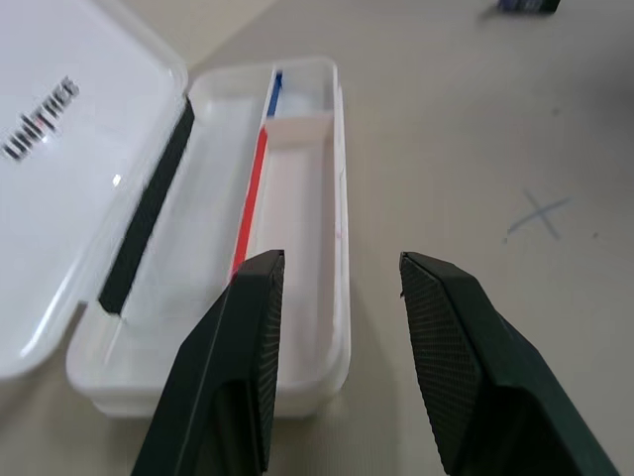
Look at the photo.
> Can you tell me whether the surface at (x=73, y=372) or the surface at (x=568, y=220) is closer to the camera? Format: JSON
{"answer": "surface at (x=73, y=372)"}
> Can you tell me whether the surface at (x=462, y=446) or the surface at (x=406, y=283) is closer to the camera? Format: JSON
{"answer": "surface at (x=462, y=446)"}
> Can you tell me whether the surface at (x=81, y=380) or the surface at (x=333, y=216) is closer to the camera? Format: JSON
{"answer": "surface at (x=81, y=380)"}
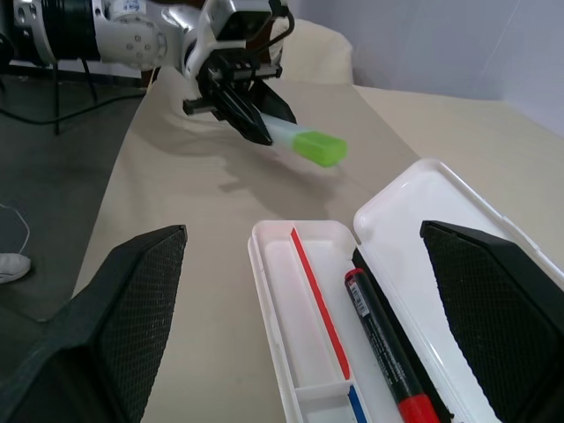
> Can you tell me whether the surface at (x=388, y=119) or the surface at (x=331, y=146) is closer to the camera? Format: JSON
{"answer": "surface at (x=331, y=146)"}
> Can you tell me whether the surface at (x=158, y=204) or the surface at (x=458, y=236) is closer to the camera? Format: JSON
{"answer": "surface at (x=458, y=236)"}
> Can you tell me whether the surface at (x=132, y=331) or the surface at (x=34, y=271) is closer to the camera? Format: JSON
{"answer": "surface at (x=132, y=331)"}
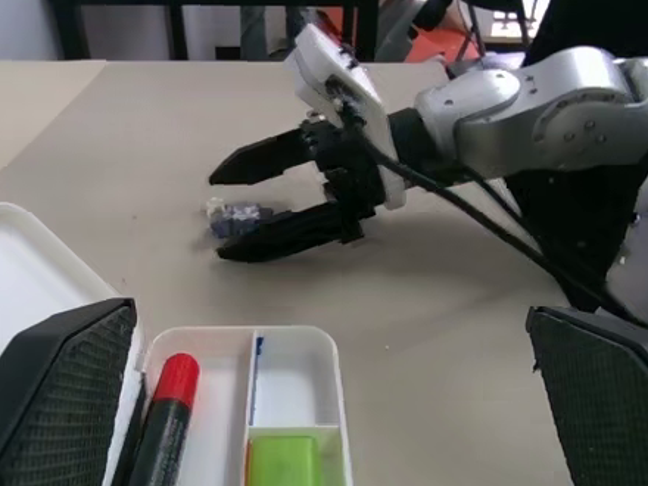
> Can you tell me whether the surface at (x=165, y=332) or the surface at (x=392, y=255) is closer to the camera? Format: JSON
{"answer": "surface at (x=165, y=332)"}
